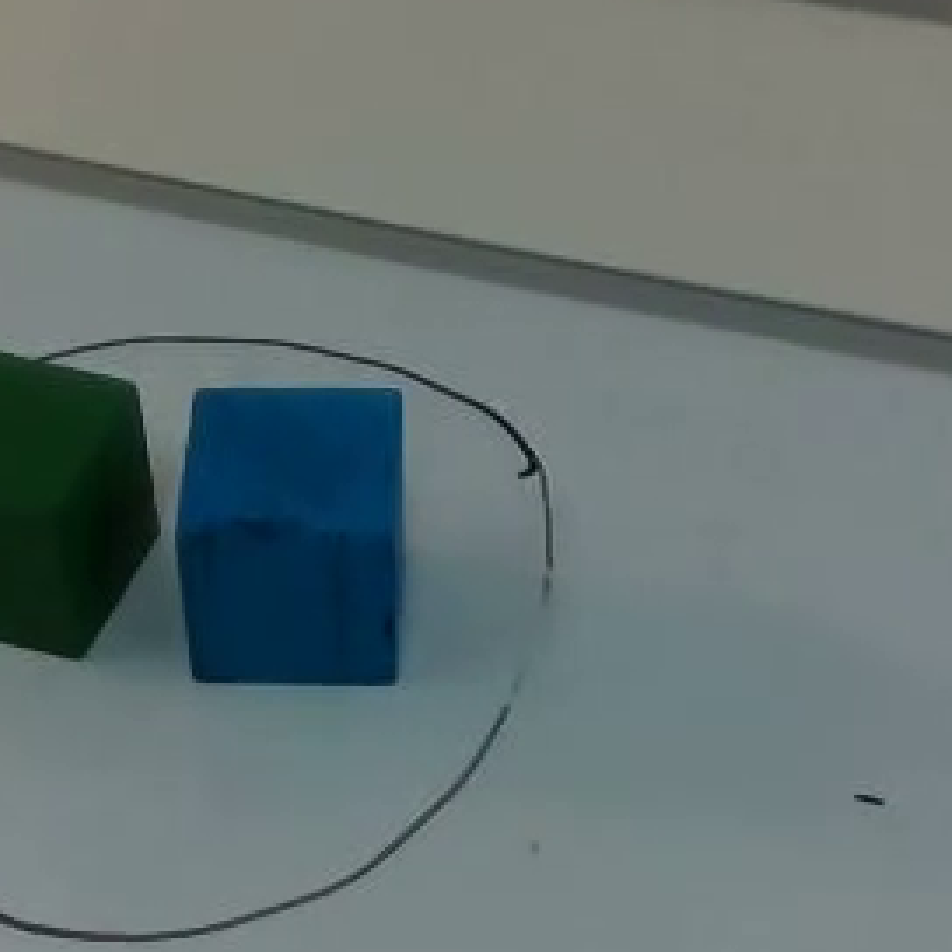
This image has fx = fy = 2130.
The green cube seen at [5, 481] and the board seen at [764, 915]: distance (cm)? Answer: 19.7 cm
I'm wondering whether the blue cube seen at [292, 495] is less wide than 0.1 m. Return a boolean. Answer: True
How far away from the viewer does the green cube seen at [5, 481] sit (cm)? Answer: 48.7 cm
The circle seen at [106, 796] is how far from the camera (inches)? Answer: 19.4 in
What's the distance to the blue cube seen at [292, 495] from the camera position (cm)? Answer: 47.9 cm
